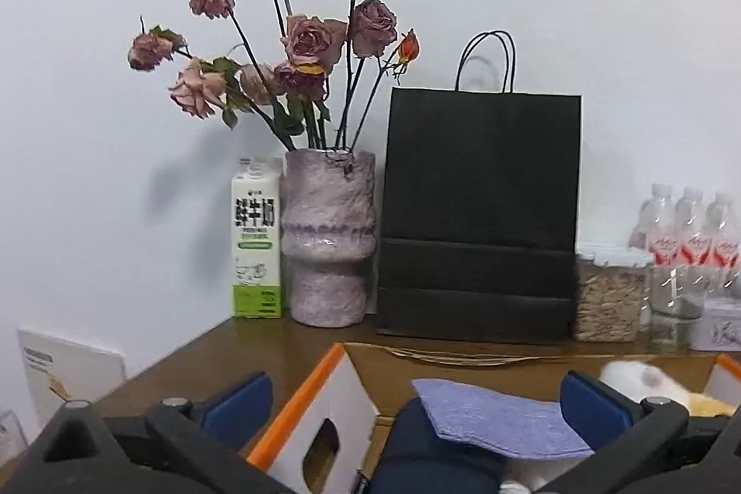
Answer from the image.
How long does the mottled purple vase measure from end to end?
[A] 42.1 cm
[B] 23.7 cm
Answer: [B] 23.7 cm
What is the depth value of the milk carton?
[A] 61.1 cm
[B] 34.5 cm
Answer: [A] 61.1 cm
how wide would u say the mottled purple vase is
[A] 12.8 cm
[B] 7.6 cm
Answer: [A] 12.8 cm
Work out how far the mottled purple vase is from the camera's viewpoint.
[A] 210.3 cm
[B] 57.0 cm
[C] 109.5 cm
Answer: [B] 57.0 cm
